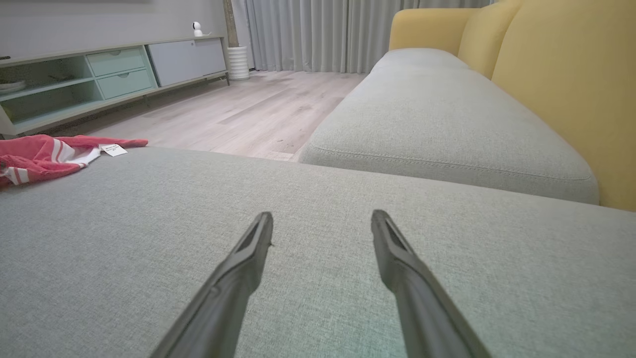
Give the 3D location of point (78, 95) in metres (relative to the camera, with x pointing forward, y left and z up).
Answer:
(1.644, 1.688, 0.731)

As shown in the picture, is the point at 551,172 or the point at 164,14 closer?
the point at 551,172

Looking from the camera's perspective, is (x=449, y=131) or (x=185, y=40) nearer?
(x=449, y=131)

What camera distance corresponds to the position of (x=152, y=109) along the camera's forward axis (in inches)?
80.99

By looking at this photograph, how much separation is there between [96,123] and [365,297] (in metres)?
2.443

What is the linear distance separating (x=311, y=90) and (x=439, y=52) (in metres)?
1.176

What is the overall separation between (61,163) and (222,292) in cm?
44.1

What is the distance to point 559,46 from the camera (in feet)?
2.042

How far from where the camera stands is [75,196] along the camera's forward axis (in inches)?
11.14

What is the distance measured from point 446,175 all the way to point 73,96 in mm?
2353

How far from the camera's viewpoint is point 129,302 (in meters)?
0.164

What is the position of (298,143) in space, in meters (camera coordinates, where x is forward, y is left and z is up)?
(1.361, 0.111, 0.306)

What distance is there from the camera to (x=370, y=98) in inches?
27.23

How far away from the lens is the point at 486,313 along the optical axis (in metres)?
0.151

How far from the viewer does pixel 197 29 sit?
2.413m

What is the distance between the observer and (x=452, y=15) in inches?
79.40

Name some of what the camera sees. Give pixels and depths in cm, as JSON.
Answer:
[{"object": "low cabinet", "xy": [99, 74], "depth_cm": 159.1}]

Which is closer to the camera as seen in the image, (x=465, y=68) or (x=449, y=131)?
(x=449, y=131)
